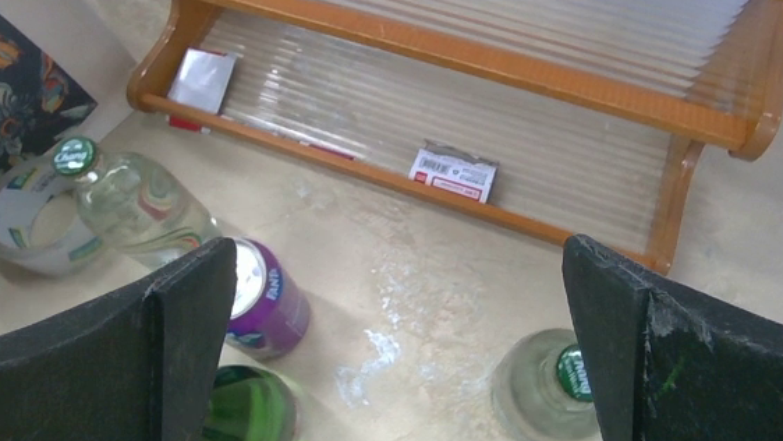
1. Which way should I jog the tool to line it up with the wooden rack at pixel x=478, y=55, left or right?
right
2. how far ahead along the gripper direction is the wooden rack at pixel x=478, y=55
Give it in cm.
around 20 centimeters
